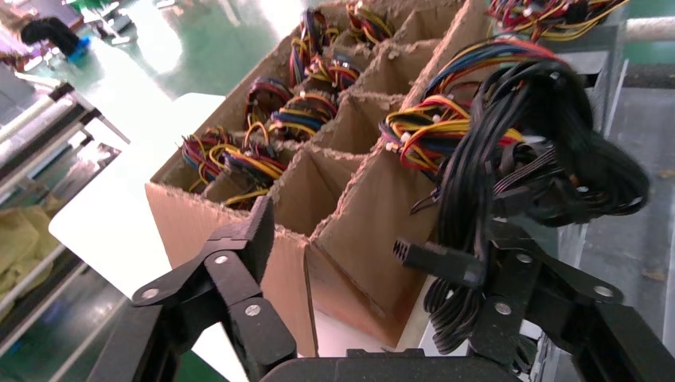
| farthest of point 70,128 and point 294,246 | point 70,128 |
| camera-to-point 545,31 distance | 352 mm |
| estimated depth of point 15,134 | 1195 mm |
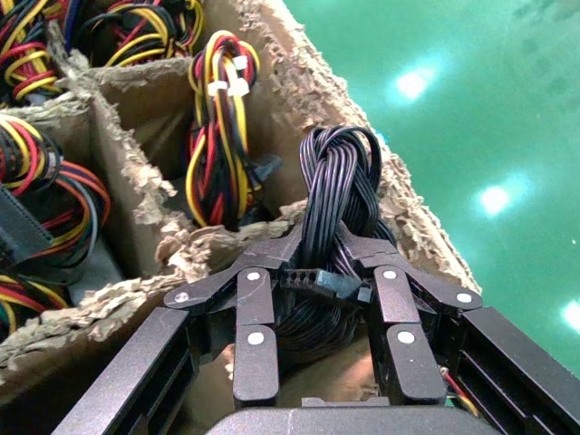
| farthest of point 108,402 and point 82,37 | point 82,37 |
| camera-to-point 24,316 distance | 137 mm |
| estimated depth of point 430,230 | 199 mm |
